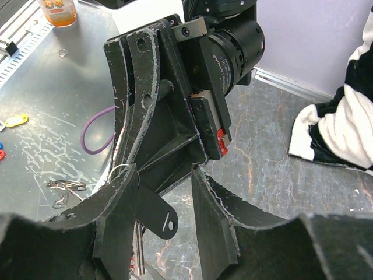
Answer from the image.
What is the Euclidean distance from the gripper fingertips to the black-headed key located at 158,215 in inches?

1.4 inches

